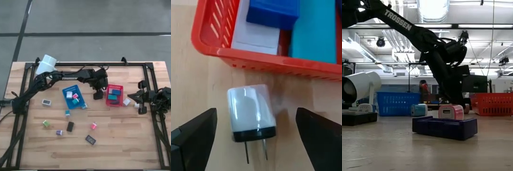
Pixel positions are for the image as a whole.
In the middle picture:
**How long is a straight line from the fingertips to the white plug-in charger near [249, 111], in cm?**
2.2 centimetres

